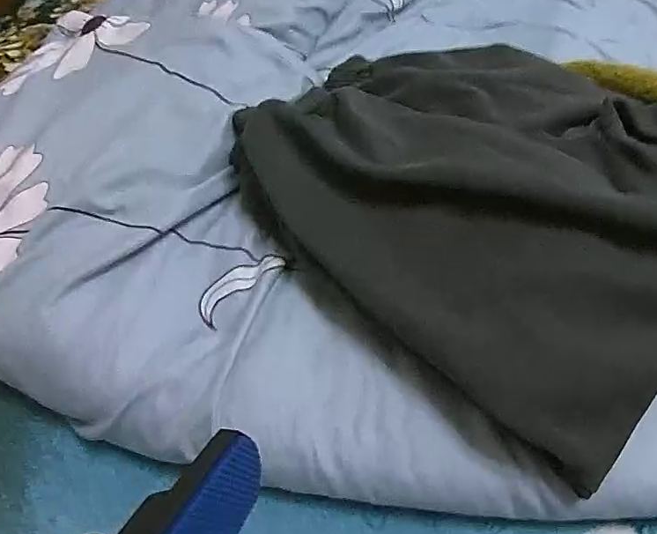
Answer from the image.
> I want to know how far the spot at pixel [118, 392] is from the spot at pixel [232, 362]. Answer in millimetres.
70
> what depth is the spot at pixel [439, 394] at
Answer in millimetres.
288
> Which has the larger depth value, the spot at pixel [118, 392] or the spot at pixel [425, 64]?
spot at pixel [425, 64]
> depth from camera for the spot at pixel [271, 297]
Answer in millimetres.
325
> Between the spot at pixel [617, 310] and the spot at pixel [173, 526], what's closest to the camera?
spot at pixel [173, 526]
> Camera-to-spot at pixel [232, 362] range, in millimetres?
293
